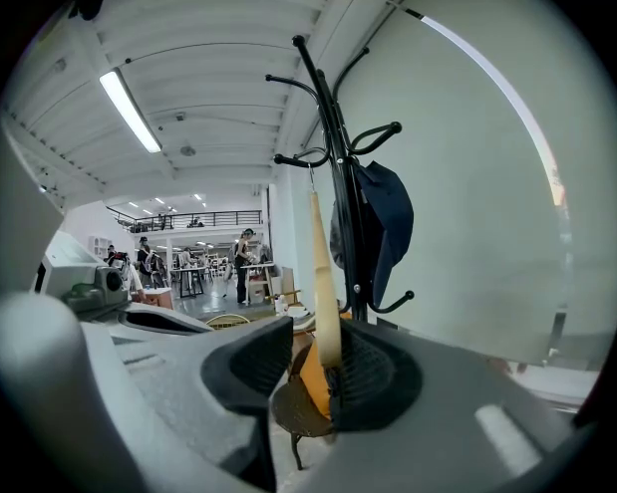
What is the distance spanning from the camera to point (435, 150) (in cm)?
41.4

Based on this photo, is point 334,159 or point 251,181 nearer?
point 334,159

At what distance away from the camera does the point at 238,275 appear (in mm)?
2917

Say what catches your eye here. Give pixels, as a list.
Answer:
- hanger (322,277)

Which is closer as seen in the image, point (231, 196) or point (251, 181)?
point (251, 181)

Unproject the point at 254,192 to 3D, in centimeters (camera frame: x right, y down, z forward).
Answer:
(-143.3, -142.5, 373.8)

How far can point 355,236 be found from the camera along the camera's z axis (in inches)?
10.16

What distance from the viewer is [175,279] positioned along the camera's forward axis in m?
3.181

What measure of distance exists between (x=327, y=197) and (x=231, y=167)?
2.239 meters

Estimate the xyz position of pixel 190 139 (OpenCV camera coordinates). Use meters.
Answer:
(-1.692, -1.513, 1.546)

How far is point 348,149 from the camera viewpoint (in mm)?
267

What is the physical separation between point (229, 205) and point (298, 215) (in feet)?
9.256

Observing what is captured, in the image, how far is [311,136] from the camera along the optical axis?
5.090 feet

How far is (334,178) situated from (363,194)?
0.245ft

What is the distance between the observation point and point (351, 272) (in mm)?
261

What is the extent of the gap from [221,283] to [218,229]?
1385 mm

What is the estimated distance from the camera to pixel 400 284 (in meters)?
0.643
